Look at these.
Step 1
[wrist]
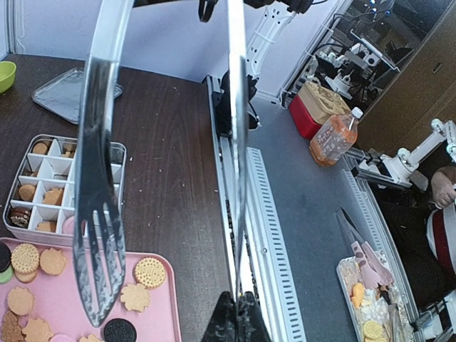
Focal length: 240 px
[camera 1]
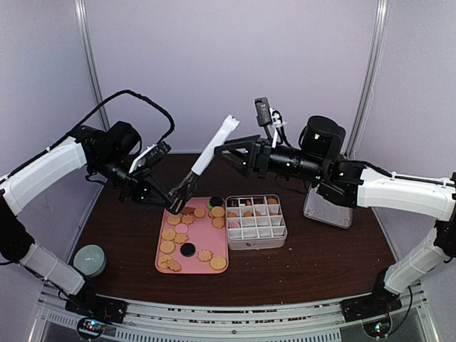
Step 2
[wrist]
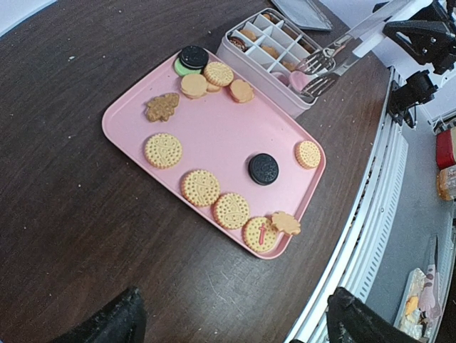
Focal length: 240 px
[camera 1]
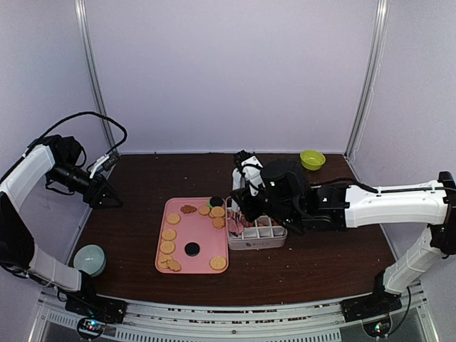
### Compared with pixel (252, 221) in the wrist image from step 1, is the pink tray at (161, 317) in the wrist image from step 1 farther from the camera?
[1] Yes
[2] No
[2]

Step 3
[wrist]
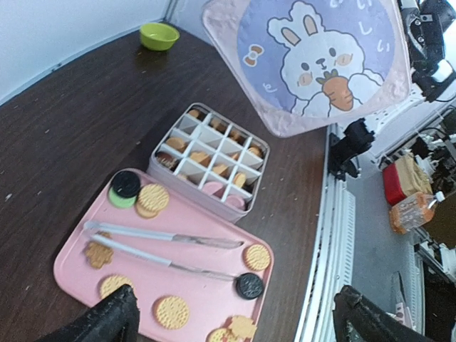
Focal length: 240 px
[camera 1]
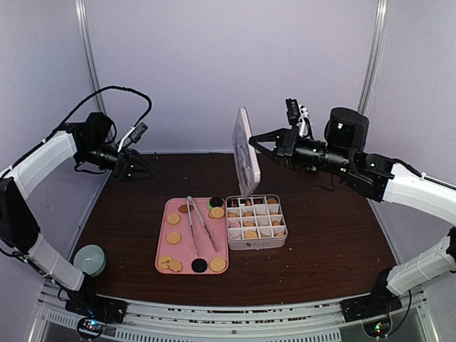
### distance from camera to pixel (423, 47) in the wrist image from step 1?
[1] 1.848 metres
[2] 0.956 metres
[1]

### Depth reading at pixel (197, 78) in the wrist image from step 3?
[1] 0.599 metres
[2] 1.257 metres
[1]

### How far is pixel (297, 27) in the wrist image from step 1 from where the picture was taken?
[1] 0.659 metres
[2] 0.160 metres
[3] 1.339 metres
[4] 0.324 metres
[1]

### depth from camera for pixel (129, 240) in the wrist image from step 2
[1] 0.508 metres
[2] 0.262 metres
[2]

